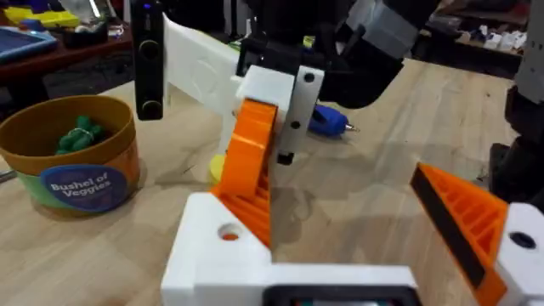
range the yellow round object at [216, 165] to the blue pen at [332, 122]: 8.1 inches
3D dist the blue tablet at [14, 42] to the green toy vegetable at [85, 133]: 41.6 inches
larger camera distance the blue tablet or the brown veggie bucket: the blue tablet
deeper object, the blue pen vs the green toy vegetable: the blue pen
